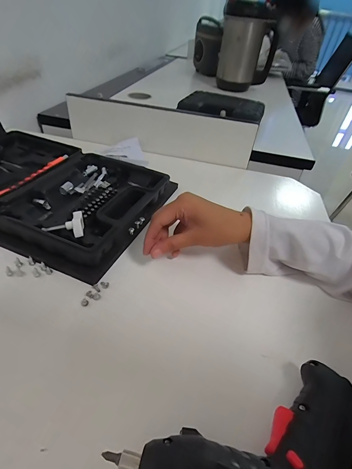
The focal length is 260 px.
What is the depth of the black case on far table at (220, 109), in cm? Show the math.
Opposite edges: (180, 101), (263, 115)
Real size ~ 22.4 cm
Size in the image = sqrt((263 - 180)**2 + (115 - 101)**2) = 84 px
Depth = focal length * real size / size in the image = 260 * 22.4 / 84 = 69.3 cm
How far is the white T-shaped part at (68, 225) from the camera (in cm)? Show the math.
Opposite edges: (43, 231), (81, 211)
Real size ~ 5.1 cm
Size in the image = sqrt((81 - 43)**2 + (231 - 211)**2) = 43 px
Depth = focal length * real size / size in the image = 260 * 5.1 / 43 = 30.8 cm
